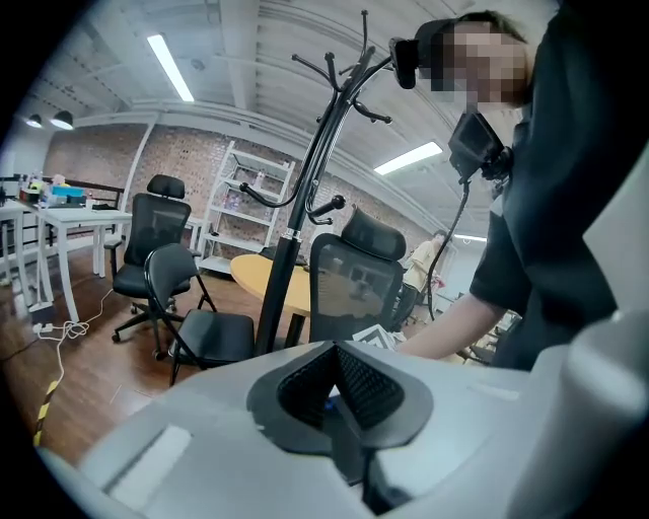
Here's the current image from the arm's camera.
The dark office chair @ (356, 280) is at a depth of 0.57 m.
Ranking the spot at pixel (385, 204) and the spot at pixel (299, 268) by depth, the farther comes out as the spot at pixel (385, 204).
The estimated depth of the spot at pixel (430, 200) from the camera is 3.22 m.
Along the camera's viewing axis, the spot at pixel (275, 174) is 2.31 m out.
The depth gap between the spot at pixel (284, 258) and the farther spot at pixel (248, 230) is 2.17 m.
The spot at pixel (210, 200) has a depth from the camera of 1.65 m.
The estimated distance from the spot at pixel (385, 204) to the spot at pixel (210, 200) is 3.49 m.
